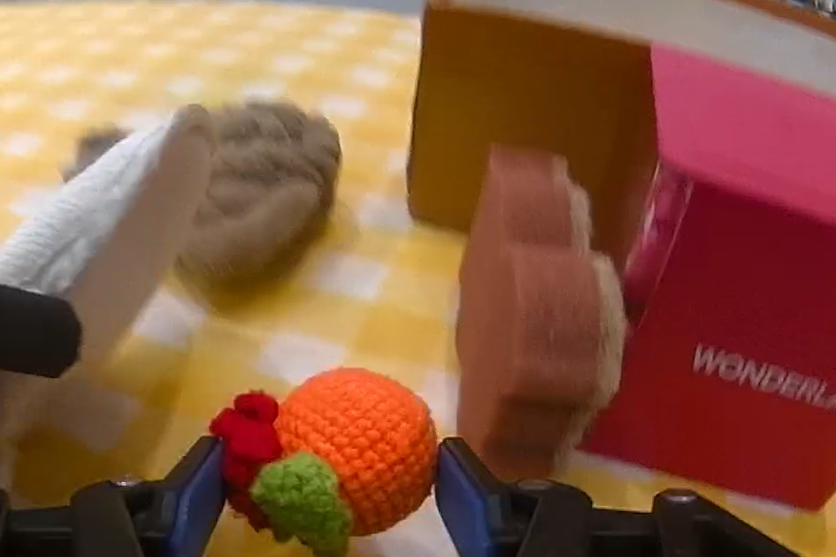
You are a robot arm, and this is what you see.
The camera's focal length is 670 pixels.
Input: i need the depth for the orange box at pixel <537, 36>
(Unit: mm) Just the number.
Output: 254
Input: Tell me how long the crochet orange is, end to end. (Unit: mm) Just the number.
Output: 37
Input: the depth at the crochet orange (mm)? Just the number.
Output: 136
